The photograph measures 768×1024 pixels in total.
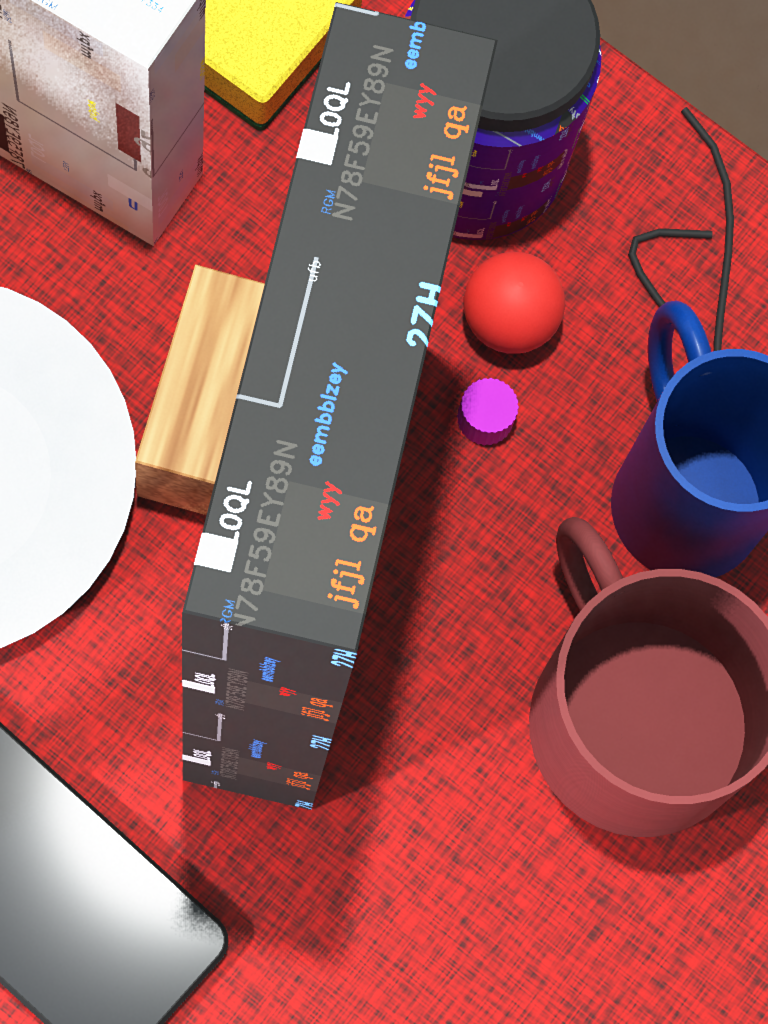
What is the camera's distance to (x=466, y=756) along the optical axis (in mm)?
1059

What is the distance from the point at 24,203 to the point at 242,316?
0.12 metres

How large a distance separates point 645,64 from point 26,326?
0.85m

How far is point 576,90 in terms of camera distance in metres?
1.01

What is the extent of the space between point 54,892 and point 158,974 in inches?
2.06

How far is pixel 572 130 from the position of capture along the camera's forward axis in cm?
103.8

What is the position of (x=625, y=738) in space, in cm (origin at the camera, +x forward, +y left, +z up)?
(106.2, -9.9, -9.3)

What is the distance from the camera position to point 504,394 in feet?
3.56

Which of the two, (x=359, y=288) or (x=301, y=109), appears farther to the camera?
(x=301, y=109)

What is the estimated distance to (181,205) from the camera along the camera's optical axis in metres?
1.11

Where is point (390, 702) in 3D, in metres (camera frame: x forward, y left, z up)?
(1.063, -0.003, -0.078)

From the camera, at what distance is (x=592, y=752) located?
1.06 m

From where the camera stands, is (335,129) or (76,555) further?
(76,555)

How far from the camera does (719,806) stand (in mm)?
1033

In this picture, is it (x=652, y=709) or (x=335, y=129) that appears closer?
(x=335, y=129)

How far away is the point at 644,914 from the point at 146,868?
0.20m

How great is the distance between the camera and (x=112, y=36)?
943 millimetres
